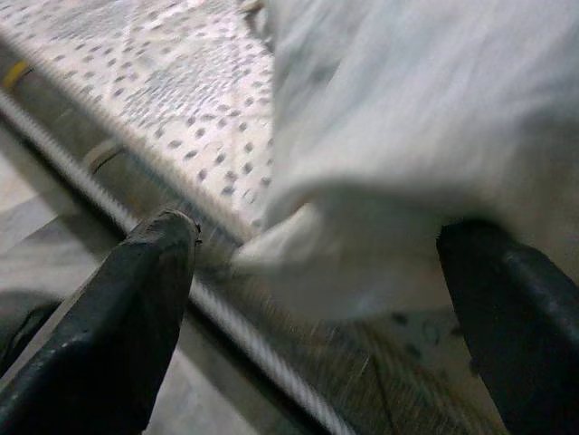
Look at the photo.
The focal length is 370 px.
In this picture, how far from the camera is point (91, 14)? 14.8 in, roughly.
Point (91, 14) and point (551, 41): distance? The distance is about 17.0 in.
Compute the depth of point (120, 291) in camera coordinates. Close to 2.4 in.
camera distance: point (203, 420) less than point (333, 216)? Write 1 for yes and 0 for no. 0
